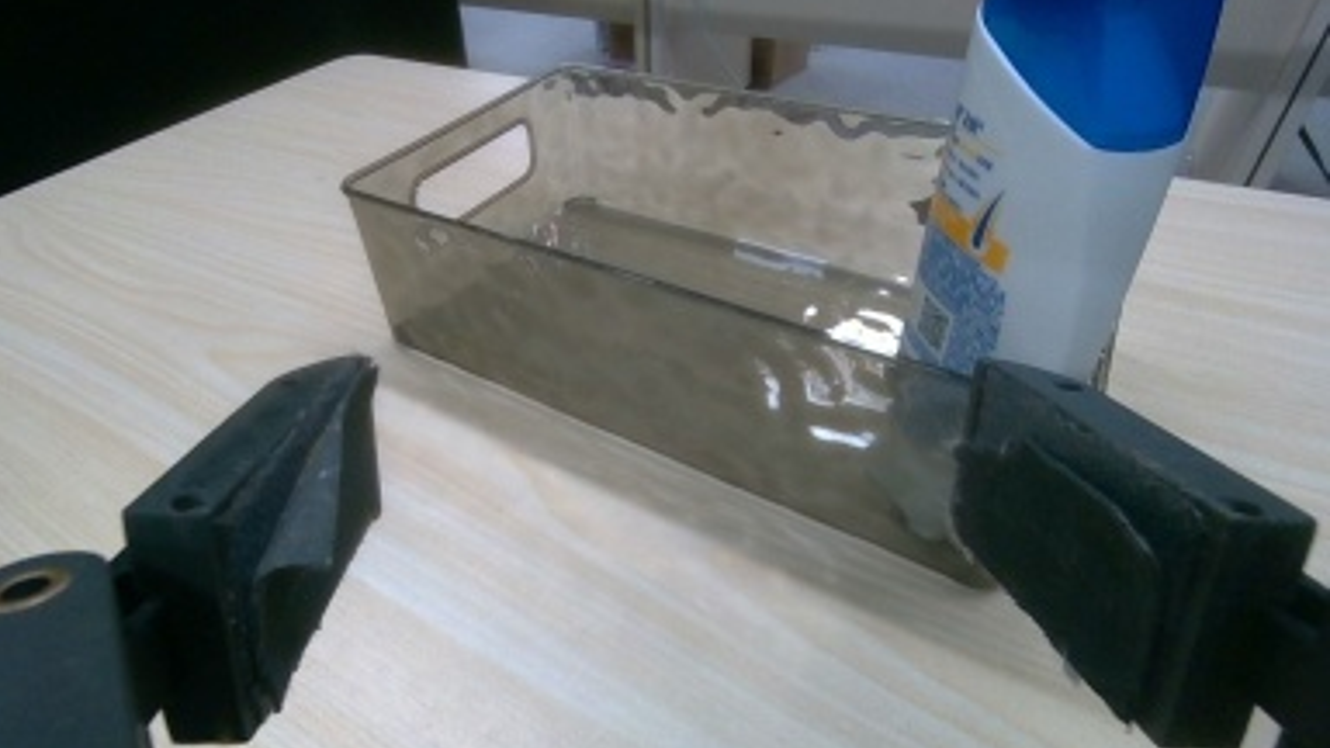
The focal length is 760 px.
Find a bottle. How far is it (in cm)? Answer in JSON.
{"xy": [1103, 1], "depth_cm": 13.8}
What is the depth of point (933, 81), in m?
1.844
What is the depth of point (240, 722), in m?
0.069
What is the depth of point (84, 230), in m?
0.446
